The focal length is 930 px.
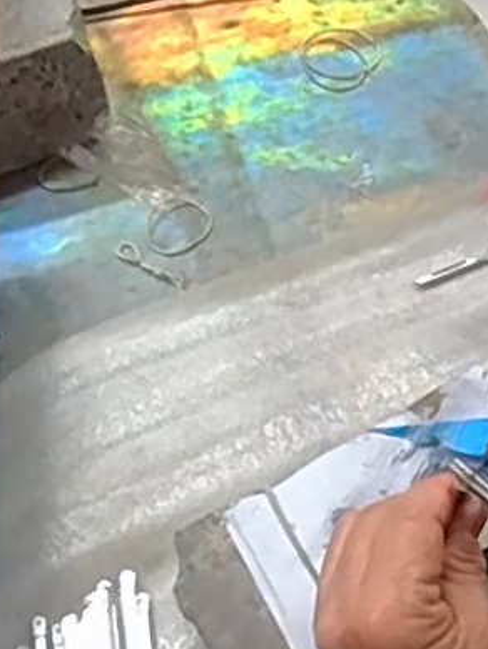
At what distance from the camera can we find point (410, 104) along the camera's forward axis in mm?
588

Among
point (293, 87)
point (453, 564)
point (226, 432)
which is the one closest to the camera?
point (453, 564)

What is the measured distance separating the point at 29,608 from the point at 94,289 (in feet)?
0.607

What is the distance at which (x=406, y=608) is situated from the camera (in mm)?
292

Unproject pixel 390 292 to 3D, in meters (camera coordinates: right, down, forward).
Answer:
(0.079, -0.017, 0.499)

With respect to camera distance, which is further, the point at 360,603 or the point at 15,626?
the point at 15,626

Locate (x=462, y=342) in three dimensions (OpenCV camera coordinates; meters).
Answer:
(0.112, 0.009, 0.474)

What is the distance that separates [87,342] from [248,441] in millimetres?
103

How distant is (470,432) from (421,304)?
0.376 ft

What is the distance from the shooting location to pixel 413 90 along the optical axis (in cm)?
59.6

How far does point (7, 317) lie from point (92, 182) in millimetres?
100

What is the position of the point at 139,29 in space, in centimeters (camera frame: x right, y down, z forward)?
(-7.3, -20.7, 66.1)

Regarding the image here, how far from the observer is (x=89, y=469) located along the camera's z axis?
17.34 inches

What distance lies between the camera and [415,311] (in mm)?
491

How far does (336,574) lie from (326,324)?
18.4cm

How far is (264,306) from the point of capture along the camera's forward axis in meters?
0.494

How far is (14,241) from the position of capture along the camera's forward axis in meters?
0.556

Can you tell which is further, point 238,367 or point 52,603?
point 238,367

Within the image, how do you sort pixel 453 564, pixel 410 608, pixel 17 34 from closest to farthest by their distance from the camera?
pixel 410 608 → pixel 453 564 → pixel 17 34

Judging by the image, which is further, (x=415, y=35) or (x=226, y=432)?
(x=415, y=35)

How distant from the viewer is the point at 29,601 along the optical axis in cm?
41.5

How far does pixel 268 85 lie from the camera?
0.610m

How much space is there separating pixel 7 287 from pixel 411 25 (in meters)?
0.324
